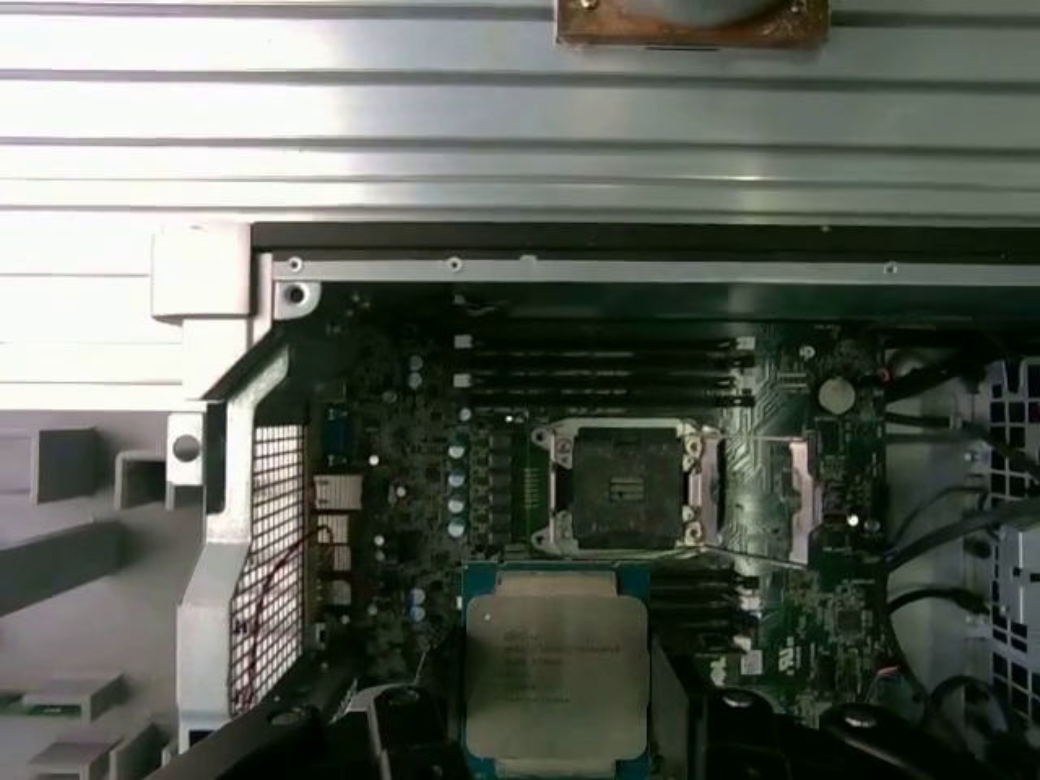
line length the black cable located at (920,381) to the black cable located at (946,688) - 16.5 cm
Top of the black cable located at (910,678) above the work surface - 3.0 cm
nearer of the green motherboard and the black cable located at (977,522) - the black cable
